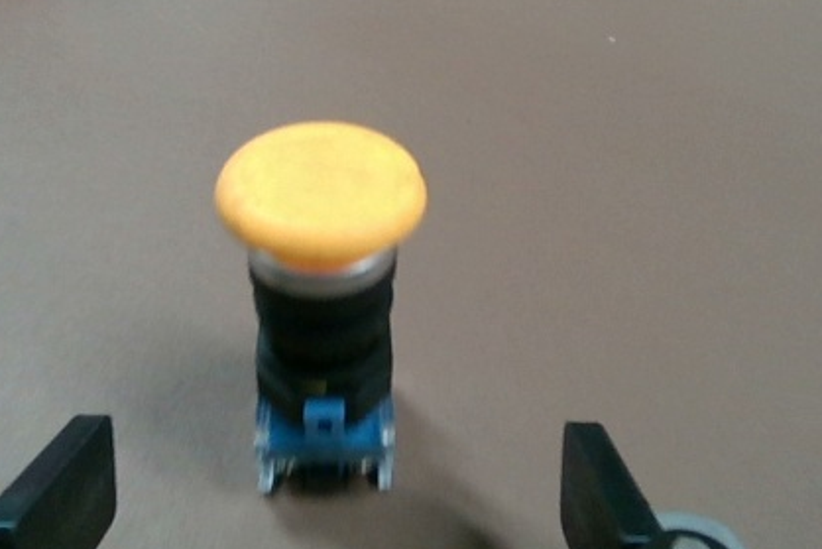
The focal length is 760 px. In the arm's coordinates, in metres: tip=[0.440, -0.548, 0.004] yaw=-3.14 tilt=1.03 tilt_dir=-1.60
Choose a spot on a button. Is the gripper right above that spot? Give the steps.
Button: pixel (321, 305)
Going straight down, the gripper lands at: (339, 464)
Error right in the picture ≈ -0.003 m
Error up in the picture ≈ 0.000 m
Picture right, in the arm's axes = (cos(yaw), sin(yaw)) = (cos(-3.14), sin(-3.14)) = (-1.000, -0.002)
Picture up, in the arm's axes = (-sin(yaw), cos(yaw)) = (0.002, -1.000)
Move = error right * picture right + error up * picture up = -0.003 * (-1.000, -0.002) + 0.000 * (0.002, -1.000) = (0.003, 0.000) m
New position = tip + move = (0.440, -0.548) + (0.003, 0.000) = (0.443, -0.548) m
Length of the move = sqrt(0.003^2 + 0.000^2) = 0.003 m
Lined up (within 0.02 m)? 0.003 < 0.02, so yes
